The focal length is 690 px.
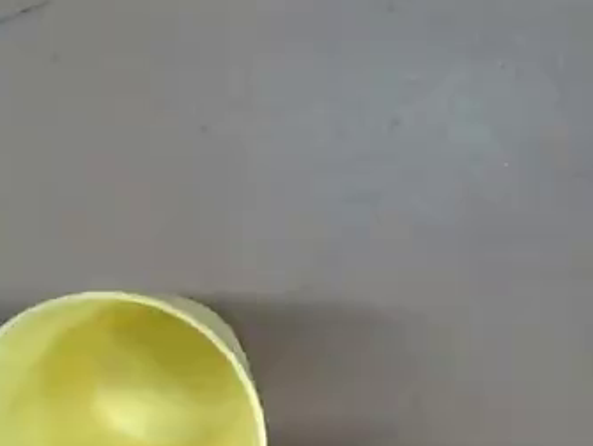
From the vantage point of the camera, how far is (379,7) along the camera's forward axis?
0.790 ft

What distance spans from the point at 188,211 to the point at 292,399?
0.08 meters

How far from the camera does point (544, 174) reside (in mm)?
241

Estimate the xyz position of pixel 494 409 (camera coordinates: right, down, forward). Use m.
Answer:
(0.071, 0.067, 0.241)

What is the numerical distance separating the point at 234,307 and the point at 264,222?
0.104 ft

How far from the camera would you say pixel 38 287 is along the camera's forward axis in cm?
24.1

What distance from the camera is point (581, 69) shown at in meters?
0.24

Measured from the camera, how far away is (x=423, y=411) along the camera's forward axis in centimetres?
24.1

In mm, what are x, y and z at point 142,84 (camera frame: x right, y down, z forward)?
(-53, -48, 241)

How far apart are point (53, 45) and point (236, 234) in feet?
0.30

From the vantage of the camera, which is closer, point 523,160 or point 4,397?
point 4,397

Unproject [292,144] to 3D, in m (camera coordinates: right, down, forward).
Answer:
(-0.001, -0.027, 0.241)

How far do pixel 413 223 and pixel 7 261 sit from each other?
0.14 meters

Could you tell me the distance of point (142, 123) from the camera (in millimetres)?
241

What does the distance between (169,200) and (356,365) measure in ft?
0.29

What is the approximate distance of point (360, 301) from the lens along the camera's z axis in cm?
24.1

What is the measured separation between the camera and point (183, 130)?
24.1 centimetres

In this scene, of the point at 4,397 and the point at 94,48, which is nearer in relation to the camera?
the point at 4,397

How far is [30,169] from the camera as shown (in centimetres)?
24.0

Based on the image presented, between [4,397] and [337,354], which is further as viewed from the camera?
[337,354]
